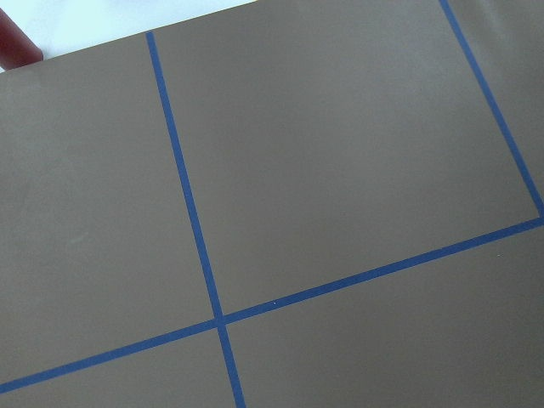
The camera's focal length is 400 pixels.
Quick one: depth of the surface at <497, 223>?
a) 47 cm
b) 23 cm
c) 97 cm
a
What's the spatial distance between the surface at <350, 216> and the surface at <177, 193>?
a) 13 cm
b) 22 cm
b
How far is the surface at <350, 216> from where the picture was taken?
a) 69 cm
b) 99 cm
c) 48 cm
c
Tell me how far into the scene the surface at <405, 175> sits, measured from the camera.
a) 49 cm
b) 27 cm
a
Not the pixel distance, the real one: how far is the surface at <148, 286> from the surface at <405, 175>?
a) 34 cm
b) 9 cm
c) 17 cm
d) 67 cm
a
